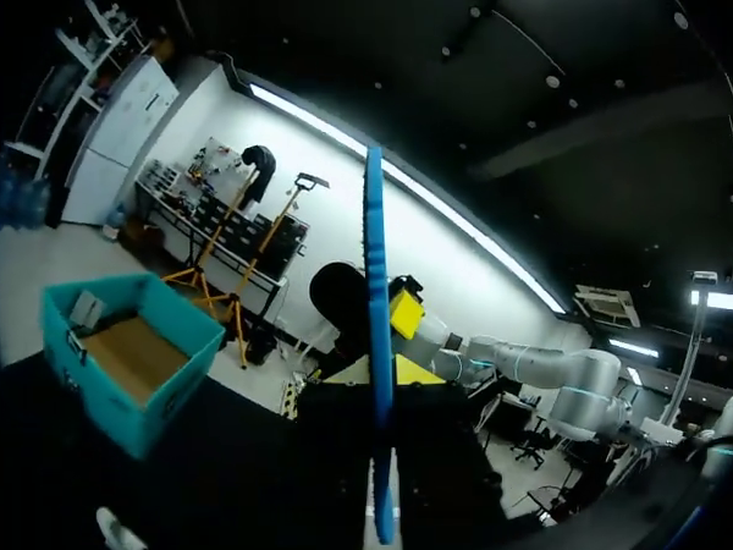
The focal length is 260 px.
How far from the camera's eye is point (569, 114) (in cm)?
135.2

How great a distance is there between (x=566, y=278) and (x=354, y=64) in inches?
188.25

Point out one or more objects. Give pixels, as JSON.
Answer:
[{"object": "shoebox", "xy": [131, 357]}, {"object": "insole", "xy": [378, 344]}]

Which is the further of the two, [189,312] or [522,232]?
[522,232]

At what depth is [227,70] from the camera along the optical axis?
229.3 cm

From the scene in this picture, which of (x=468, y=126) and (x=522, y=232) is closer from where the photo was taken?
(x=468, y=126)

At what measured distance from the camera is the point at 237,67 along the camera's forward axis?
2372 millimetres

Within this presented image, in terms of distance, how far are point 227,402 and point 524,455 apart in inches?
162.75

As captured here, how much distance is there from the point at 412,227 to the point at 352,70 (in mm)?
2339

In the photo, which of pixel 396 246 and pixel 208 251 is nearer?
pixel 208 251

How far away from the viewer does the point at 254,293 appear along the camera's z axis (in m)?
2.915

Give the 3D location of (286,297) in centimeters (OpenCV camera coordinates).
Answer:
(-96.5, 27.5, 299.8)

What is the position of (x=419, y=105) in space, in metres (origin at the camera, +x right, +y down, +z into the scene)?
(0.648, -2.139, 2.700)

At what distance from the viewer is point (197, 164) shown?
8.718ft

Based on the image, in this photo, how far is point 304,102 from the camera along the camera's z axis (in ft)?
8.473

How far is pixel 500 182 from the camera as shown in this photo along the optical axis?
10.184 feet

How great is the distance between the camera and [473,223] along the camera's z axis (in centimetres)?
305.4

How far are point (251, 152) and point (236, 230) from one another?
84.1 centimetres
